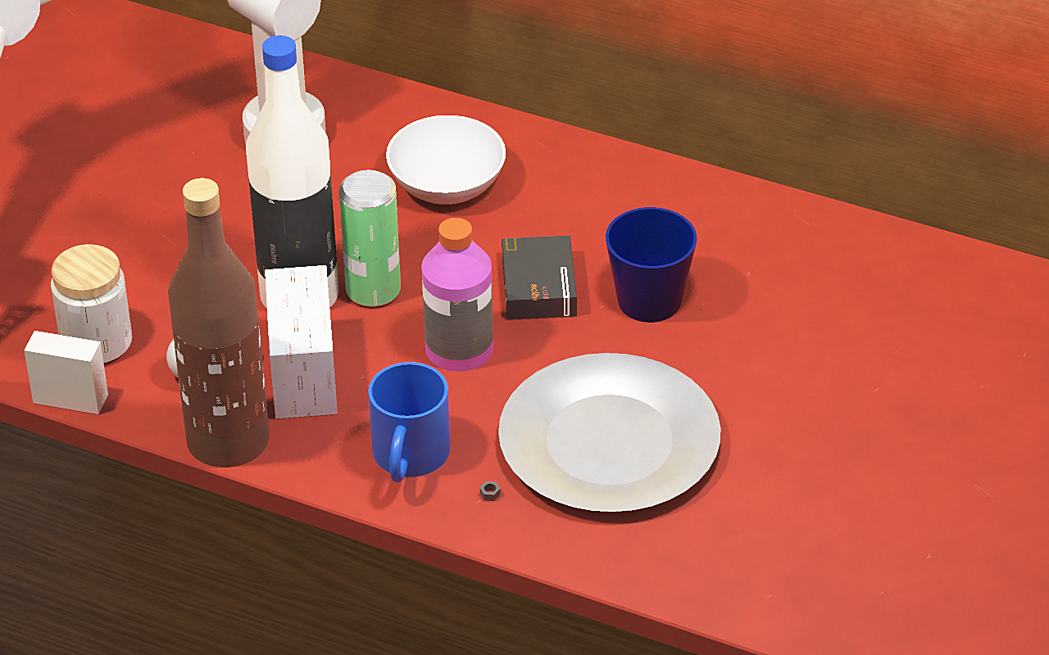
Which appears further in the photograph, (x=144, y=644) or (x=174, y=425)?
(x=144, y=644)

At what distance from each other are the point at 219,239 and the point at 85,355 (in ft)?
0.768

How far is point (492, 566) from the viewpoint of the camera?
2652 millimetres

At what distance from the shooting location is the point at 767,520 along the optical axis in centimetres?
268.6

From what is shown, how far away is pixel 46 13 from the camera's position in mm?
3228

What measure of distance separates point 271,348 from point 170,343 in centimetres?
16.4

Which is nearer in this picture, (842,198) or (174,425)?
(174,425)

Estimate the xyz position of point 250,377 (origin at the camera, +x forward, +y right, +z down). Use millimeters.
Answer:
(2679, -243, 44)

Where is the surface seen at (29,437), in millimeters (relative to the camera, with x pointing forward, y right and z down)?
(3936, -646, 144)

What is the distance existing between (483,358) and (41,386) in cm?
41.1

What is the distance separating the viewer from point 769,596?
8.600ft

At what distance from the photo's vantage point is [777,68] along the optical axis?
3.043 m

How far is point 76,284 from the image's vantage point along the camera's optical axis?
2771 mm

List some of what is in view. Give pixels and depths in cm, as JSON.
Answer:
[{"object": "box", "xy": [301, 341], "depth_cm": 273.9}]

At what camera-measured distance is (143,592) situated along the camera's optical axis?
3740mm

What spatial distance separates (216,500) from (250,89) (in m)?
0.865

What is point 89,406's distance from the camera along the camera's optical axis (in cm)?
278.5

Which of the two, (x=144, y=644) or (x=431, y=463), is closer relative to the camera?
(x=431, y=463)
